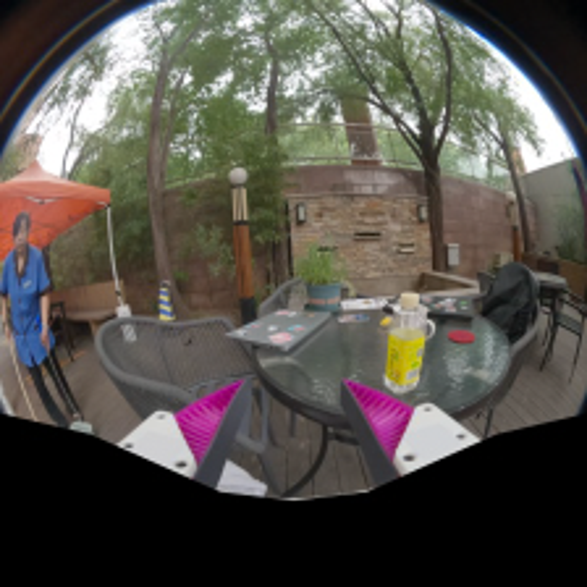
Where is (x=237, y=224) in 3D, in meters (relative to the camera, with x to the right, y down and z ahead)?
(-0.687, -0.810, 2.583)

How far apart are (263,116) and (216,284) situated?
259.7cm

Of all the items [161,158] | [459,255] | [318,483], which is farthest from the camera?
[459,255]

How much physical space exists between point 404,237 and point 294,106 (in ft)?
9.492

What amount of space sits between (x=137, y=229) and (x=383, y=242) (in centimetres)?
391.4

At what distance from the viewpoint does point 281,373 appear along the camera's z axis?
1.585ft

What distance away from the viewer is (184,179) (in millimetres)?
2715

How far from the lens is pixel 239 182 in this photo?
2.416 m

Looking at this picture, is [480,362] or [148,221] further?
[148,221]

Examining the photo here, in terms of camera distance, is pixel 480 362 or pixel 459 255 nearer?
pixel 480 362

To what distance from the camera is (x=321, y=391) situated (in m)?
0.411

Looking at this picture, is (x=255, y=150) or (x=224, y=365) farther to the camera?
(x=255, y=150)

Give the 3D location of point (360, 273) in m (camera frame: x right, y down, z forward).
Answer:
(1.045, -0.294, 3.561)

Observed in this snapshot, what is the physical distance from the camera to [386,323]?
73.7cm

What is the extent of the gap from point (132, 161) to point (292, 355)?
12.962 ft

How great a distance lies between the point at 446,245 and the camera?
135.93 inches

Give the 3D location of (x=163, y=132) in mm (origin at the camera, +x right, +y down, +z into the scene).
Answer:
(-2053, -2502, 2425)

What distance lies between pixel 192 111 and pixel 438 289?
4902mm

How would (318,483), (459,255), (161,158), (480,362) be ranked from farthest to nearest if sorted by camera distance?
(459,255)
(161,158)
(318,483)
(480,362)

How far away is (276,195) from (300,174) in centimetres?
59.8

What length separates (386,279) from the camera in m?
3.616

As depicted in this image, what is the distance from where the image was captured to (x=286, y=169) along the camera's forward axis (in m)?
2.891

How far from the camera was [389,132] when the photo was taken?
118.55 inches
